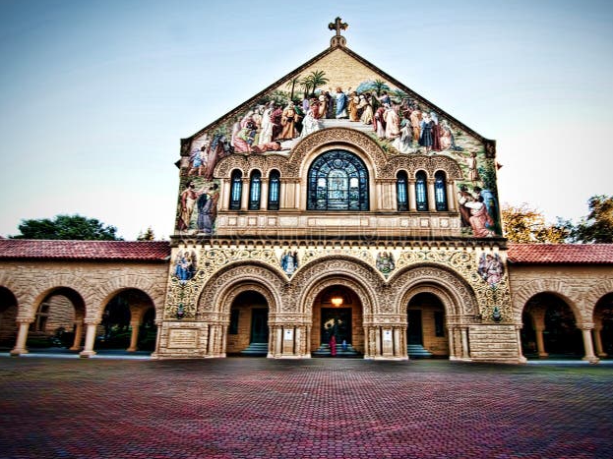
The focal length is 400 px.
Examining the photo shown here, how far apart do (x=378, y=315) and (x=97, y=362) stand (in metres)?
12.2

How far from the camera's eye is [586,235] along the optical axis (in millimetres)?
28488

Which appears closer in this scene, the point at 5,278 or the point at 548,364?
the point at 548,364

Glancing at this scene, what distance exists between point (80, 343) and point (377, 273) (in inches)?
768

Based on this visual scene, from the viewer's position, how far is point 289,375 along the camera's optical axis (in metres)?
12.3

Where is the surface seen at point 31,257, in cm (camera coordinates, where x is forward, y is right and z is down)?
(2029, -1334, 131)

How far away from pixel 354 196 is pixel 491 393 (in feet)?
40.7

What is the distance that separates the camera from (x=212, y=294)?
19270 mm

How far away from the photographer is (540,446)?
534 cm

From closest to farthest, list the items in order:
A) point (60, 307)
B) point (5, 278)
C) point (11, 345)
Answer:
1. point (5, 278)
2. point (11, 345)
3. point (60, 307)

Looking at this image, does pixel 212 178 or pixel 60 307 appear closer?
pixel 212 178

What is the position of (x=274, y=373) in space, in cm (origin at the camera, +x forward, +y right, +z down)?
(1276, -100, 453)

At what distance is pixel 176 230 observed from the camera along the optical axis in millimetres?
20105

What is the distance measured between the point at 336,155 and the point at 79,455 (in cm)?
1772

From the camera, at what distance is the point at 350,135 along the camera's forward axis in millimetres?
20732

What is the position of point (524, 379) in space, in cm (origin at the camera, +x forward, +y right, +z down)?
(1169, 652, 448)

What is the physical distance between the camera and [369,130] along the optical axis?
20.8 meters

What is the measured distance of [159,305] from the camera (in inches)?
774

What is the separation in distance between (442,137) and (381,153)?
344 centimetres

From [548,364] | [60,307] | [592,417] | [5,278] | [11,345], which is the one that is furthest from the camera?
[60,307]

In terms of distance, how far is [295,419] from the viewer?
6.92 meters

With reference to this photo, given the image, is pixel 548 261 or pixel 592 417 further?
pixel 548 261

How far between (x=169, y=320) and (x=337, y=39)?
57.1ft
